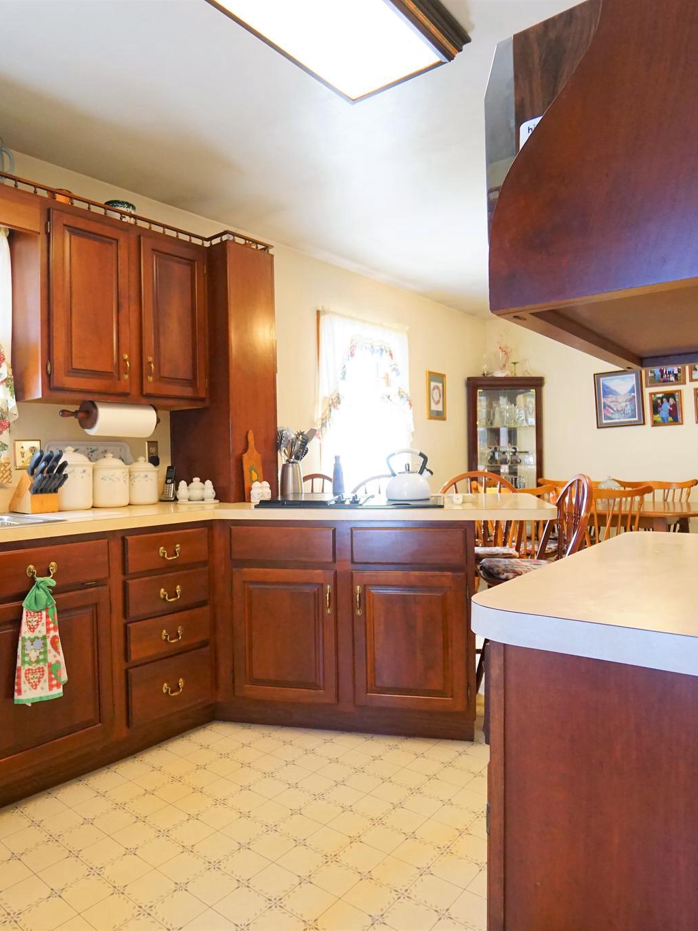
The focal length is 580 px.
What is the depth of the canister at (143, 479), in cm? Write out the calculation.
Opposite edges: (145, 459), (145, 505)
Actual span ≈ 22.0 cm
Apparent span = 505 - 459 = 46 px
Distance = focal length · actual span / apparent span = 580 · 22.0 / 46 = 277.4 cm
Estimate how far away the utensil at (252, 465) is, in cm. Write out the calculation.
Opposite edges: (250, 430), (250, 499)
Actual span ≈ 33.4 cm
Apparent span = 499 - 430 = 69 px
Distance = focal length · actual span / apparent span = 580 · 33.4 / 69 = 280.8 cm
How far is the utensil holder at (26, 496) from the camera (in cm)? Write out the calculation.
Opposite edges: (10, 498), (59, 498)
Actual span ≈ 20.0 cm
Apparent span = 59 - 10 = 49 px
Distance = focal length · actual span / apparent span = 580 · 20.0 / 49 = 236.7 cm
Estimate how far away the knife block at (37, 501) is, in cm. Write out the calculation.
Opposite edges: (11, 496), (59, 496)
Actual span ≈ 19.9 cm
Apparent span = 59 - 11 = 48 px
Distance = focal length · actual span / apparent span = 580 · 19.9 / 48 = 240.5 cm
